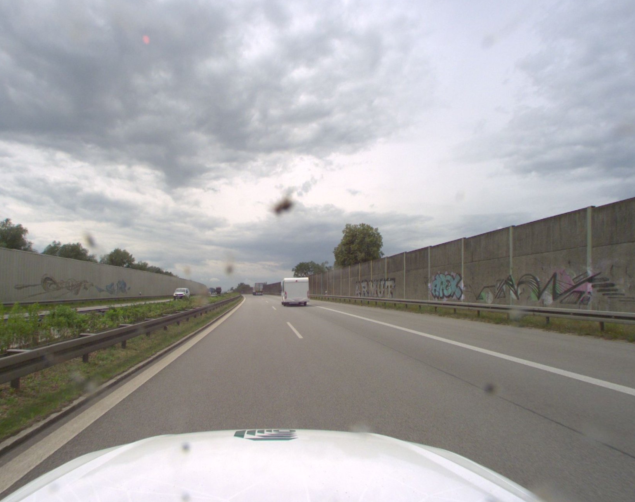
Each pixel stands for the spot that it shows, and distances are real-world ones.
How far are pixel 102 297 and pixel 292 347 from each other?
3927 cm

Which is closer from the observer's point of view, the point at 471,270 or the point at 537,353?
the point at 537,353

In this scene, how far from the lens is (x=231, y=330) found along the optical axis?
46.2 feet

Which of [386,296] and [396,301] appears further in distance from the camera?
[386,296]

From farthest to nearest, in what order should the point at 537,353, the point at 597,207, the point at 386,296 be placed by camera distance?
the point at 386,296 > the point at 597,207 > the point at 537,353

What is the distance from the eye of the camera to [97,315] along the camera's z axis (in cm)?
900

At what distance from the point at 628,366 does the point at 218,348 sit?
8.38 metres

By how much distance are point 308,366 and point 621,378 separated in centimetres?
496

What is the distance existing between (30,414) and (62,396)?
2.43 ft

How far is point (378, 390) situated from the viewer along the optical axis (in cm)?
557

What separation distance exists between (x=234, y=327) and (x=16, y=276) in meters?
22.1

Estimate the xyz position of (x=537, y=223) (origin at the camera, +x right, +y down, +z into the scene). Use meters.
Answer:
(9.15, -1.07, 17.93)

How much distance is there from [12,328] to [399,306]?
23.8m

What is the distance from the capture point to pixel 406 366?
24.0 ft

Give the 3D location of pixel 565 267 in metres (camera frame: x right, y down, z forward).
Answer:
(9.43, 0.74, 16.32)

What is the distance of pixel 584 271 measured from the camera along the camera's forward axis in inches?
611

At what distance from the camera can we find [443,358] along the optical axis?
8317 millimetres

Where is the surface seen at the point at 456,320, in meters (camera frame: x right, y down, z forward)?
(5.72, 2.99, 16.83)

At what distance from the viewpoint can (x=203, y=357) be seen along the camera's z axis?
8341 millimetres

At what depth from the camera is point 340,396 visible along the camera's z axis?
526 cm

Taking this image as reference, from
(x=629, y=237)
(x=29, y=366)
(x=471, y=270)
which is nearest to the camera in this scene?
(x=29, y=366)

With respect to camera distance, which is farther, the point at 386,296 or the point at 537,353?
the point at 386,296

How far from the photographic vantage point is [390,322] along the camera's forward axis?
16.8m
